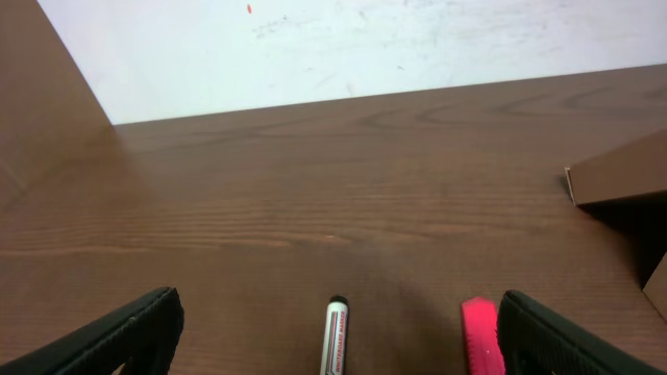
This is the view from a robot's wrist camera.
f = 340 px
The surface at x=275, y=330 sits ten inches from the camera.
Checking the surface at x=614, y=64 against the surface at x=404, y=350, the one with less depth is the surface at x=404, y=350.
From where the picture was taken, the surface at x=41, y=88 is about twenty-one inches away.
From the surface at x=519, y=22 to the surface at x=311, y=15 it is twelve inches.
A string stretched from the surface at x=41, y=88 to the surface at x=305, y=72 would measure seventeen inches.
